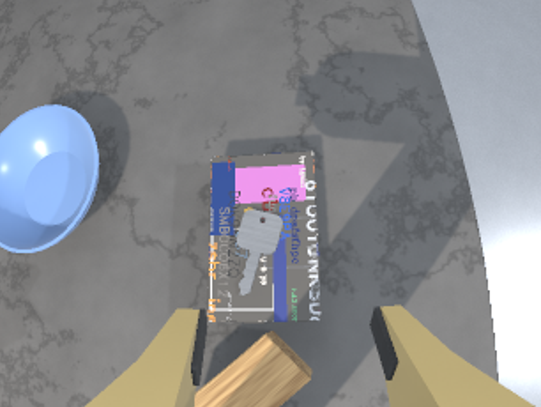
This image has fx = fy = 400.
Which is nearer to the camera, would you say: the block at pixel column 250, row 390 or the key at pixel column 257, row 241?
the block

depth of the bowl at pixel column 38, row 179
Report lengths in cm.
~31.9 centimetres

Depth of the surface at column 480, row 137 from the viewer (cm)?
~90.5 centimetres

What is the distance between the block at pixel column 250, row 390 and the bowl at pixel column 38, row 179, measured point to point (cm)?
~25.3 centimetres

